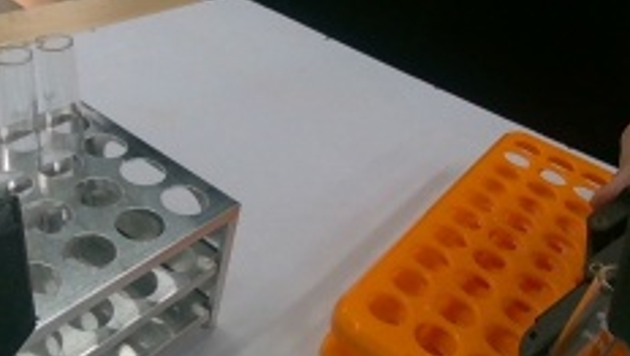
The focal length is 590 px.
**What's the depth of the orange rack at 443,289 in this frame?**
The distance between the lens and the orange rack at 443,289 is 10.4in.

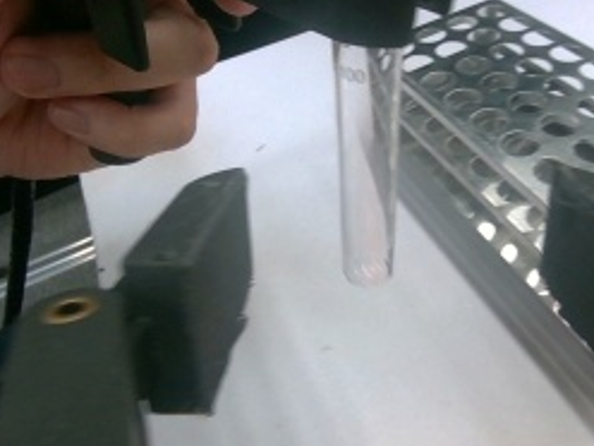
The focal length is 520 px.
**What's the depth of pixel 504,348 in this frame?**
The distance between the lens and pixel 504,348 is 9.6in.

